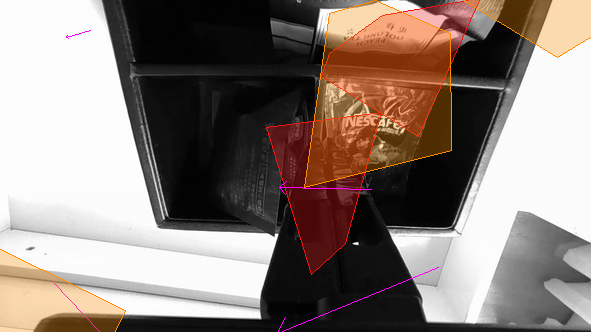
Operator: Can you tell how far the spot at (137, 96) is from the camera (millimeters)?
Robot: Its depth is about 144 mm.
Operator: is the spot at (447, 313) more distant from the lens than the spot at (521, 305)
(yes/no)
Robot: no
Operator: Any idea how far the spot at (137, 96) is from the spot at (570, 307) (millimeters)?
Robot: 939 mm
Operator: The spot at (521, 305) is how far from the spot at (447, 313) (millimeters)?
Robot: The distance is about 561 mm.
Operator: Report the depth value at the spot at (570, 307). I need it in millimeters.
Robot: I'd say 667 mm.
